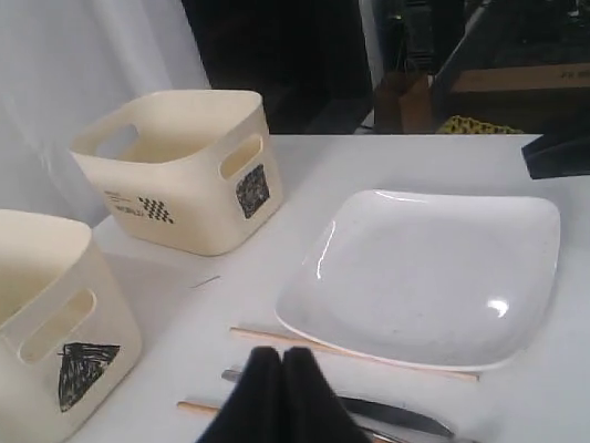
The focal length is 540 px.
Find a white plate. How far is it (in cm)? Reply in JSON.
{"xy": [414, 279], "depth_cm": 53.9}
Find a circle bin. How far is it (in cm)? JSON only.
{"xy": [30, 337], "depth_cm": 45.0}
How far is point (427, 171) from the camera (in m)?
0.706
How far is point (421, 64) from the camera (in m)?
2.828
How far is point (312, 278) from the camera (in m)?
0.570
